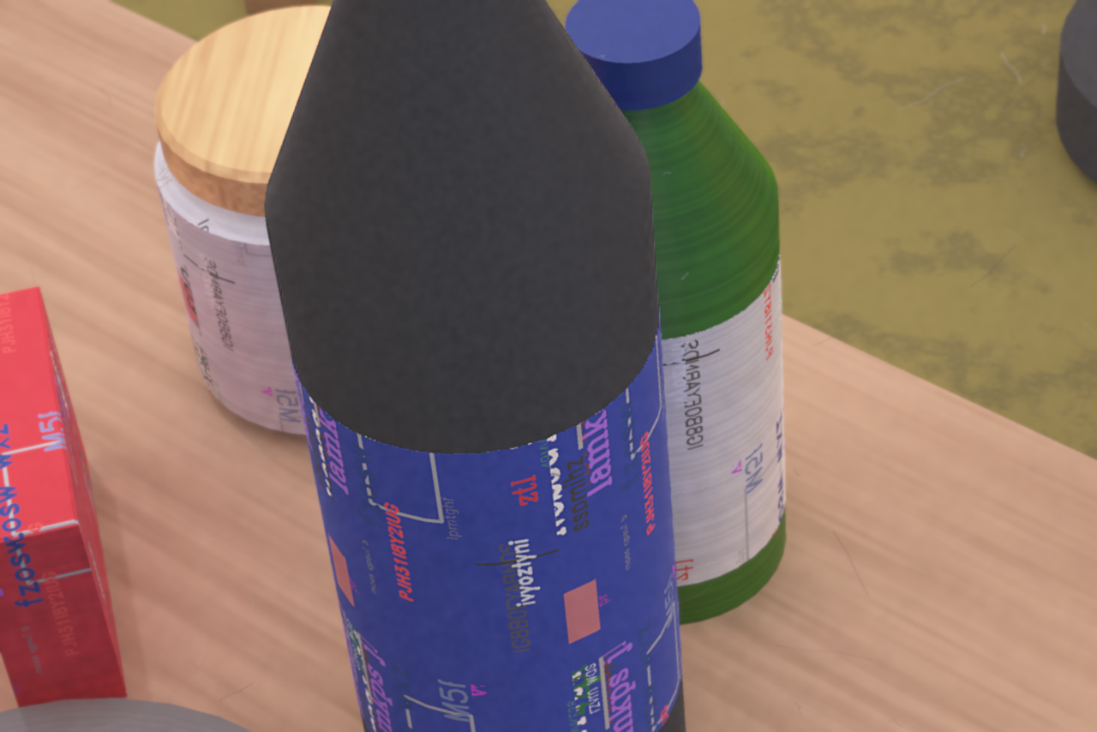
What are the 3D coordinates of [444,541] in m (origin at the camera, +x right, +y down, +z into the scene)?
(-0.021, 0.035, 0.542)

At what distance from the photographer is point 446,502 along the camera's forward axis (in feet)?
1.752

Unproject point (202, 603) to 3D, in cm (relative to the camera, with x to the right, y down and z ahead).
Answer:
(-9.0, 6.2, 70.3)

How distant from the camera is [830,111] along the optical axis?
2.731 ft

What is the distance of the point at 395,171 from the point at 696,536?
20.0cm

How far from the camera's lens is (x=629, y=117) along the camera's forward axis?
0.596 metres

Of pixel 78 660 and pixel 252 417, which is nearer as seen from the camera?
pixel 78 660

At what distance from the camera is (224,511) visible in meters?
0.727

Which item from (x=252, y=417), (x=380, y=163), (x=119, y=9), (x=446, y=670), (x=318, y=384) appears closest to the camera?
(x=380, y=163)

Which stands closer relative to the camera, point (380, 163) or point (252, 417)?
point (380, 163)

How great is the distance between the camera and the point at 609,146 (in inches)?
20.06

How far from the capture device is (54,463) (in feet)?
2.140

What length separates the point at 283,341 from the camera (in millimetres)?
714

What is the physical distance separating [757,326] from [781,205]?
177 mm

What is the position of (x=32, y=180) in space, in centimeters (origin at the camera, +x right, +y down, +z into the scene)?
(-16.1, -5.8, 83.7)

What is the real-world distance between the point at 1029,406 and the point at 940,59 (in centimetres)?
15.7

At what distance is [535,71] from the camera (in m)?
0.492

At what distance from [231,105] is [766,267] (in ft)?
0.528

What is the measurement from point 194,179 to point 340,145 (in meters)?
0.203

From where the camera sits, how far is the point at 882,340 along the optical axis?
75.6 cm

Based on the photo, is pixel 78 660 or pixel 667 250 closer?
pixel 667 250

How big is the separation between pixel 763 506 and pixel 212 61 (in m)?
0.189

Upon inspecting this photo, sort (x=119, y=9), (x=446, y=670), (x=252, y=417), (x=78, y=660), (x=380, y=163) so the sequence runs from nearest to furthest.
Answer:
(x=380, y=163) < (x=446, y=670) < (x=78, y=660) < (x=252, y=417) < (x=119, y=9)
